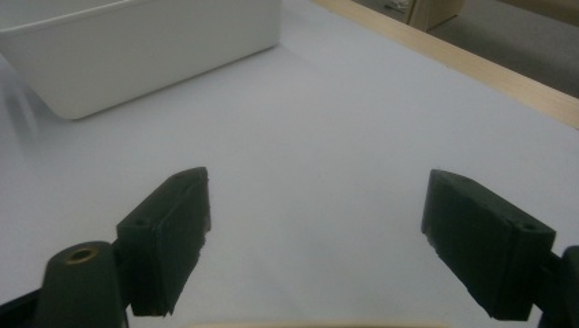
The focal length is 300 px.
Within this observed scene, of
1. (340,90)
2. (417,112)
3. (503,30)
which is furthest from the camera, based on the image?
(503,30)

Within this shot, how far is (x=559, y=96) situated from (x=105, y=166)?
1.597ft

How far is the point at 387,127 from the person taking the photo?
0.28m

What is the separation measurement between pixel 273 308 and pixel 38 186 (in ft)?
0.70

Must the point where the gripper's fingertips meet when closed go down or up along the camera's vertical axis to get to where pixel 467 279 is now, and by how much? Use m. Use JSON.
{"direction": "down", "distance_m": 0.024}

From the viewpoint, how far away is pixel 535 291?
0.07m

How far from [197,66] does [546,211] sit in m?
0.34

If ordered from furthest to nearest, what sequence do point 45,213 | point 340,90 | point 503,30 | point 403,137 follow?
point 503,30
point 340,90
point 403,137
point 45,213

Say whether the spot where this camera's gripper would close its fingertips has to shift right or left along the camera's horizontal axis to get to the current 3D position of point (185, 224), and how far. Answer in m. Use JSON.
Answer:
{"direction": "left", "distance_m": 0.036}

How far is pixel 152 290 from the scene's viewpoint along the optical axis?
6.7 centimetres

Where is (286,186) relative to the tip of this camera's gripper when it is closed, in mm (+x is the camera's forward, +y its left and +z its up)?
(129, 11, -12)

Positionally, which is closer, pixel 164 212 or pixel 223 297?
pixel 164 212

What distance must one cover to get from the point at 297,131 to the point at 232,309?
0.528ft

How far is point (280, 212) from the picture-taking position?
0.742ft

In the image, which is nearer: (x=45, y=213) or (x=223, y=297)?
(x=223, y=297)

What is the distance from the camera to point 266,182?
0.801ft

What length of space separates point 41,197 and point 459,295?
31.2cm

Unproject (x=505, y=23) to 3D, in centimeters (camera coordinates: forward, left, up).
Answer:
(195.6, -144.1, 92.8)

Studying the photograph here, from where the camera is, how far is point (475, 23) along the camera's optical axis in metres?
1.95

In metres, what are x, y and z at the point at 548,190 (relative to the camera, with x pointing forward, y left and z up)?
(0.236, -0.208, -0.022)

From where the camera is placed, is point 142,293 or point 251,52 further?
point 251,52

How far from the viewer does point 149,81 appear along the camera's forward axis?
0.30m

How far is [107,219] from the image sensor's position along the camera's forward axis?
8.71 inches

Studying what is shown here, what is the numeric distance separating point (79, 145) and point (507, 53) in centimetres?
214.8

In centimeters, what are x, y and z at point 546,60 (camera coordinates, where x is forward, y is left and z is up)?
(166.4, -145.6, 58.1)

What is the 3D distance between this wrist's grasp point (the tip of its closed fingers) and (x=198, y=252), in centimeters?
4.8

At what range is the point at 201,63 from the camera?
0.33 m
